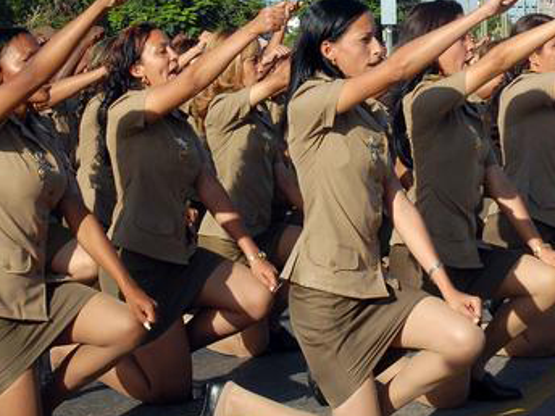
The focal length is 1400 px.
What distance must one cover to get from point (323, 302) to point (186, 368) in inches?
64.0

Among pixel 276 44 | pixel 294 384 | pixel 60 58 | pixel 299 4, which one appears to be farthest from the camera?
pixel 276 44

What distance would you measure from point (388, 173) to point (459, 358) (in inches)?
31.4

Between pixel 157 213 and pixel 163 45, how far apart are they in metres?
0.83

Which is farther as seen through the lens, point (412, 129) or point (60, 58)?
point (412, 129)

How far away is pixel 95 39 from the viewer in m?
8.60

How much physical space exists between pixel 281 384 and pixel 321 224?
205 centimetres

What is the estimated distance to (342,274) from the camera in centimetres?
548

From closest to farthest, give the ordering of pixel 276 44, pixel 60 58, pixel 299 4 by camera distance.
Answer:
pixel 60 58, pixel 299 4, pixel 276 44

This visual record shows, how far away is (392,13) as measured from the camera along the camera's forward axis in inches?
1211

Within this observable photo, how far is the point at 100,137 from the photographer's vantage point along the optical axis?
7905 millimetres

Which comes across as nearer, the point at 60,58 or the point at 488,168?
the point at 60,58

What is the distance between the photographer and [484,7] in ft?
17.1

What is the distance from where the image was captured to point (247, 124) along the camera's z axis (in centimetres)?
821

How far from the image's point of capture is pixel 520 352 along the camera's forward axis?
7621 millimetres

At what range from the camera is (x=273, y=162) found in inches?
326

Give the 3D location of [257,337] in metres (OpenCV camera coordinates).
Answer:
(-0.12, 0.75, 8.12)

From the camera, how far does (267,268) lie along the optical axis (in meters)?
6.77

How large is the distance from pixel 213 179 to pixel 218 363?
1.45 meters

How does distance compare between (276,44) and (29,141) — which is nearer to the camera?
(29,141)

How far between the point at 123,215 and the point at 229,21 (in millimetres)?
31020

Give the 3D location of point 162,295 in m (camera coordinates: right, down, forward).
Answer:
(-0.54, 0.42, 6.66)

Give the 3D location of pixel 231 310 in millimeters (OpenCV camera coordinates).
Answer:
(-220, 490, 6730)
